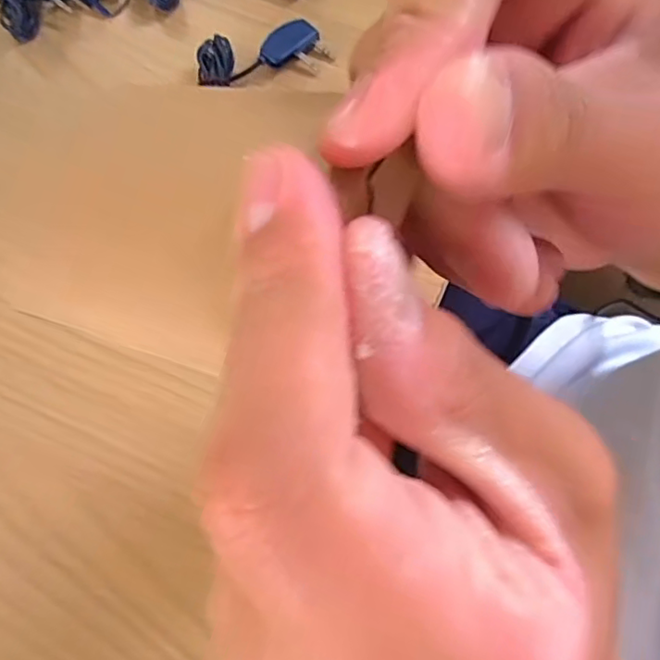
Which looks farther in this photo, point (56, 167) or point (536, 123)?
point (56, 167)

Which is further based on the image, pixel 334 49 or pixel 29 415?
pixel 334 49

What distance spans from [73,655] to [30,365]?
11.8 cm

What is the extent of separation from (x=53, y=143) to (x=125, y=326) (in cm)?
11.3

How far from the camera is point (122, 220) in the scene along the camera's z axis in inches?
11.94

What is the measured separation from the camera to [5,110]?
320 millimetres

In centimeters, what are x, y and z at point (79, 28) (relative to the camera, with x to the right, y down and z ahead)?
(-14.4, -17.5, 33.2)

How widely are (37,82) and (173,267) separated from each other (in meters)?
0.14

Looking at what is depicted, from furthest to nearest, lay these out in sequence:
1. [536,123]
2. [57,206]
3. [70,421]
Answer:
[57,206]
[70,421]
[536,123]

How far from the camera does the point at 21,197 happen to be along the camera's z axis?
0.31 m

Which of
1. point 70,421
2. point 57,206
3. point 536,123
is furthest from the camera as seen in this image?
point 57,206

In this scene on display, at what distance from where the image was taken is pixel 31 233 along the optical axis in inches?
11.79

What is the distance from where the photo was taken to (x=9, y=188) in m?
0.31

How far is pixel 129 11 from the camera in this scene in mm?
334

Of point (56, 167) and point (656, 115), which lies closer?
point (656, 115)

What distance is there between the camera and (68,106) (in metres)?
0.32

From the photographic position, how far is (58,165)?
0.31 m

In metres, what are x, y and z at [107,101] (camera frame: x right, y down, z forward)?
(-0.122, -0.127, 0.321)

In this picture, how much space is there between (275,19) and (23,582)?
0.30 metres

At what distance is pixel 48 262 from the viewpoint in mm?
294

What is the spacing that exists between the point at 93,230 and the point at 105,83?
0.09m

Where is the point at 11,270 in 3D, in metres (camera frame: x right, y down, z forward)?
(-0.151, -0.030, 0.292)

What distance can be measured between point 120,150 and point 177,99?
0.136 feet
